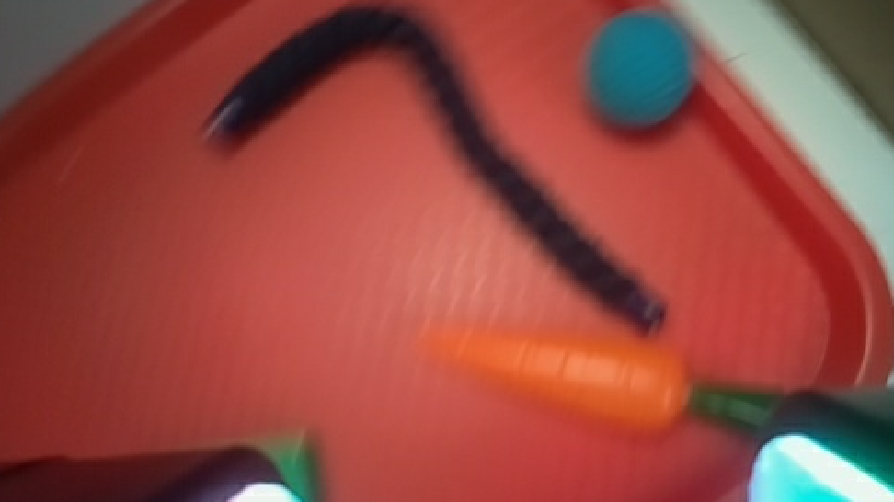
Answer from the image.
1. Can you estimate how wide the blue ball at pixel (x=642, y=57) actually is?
4 cm
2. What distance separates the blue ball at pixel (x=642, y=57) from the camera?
21 cm
